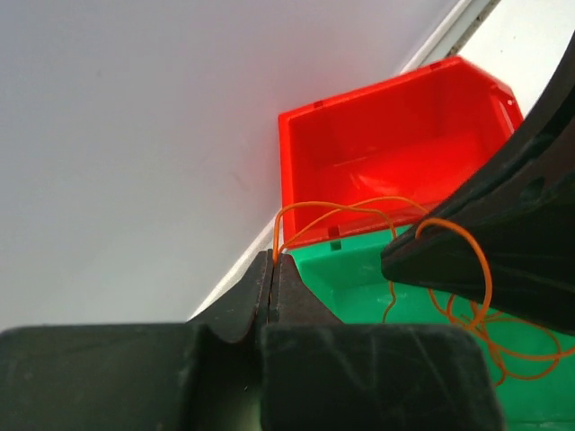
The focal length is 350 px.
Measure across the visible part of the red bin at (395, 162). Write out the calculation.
Real size ≈ 18.5 cm
Opposite edges: (281, 189), (519, 110)
Size in pixels = sqrt((519 - 281)^2 + (189 - 110)^2) = 251 px
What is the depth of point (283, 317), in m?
0.08
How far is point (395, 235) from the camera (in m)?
0.21
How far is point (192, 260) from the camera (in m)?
0.30
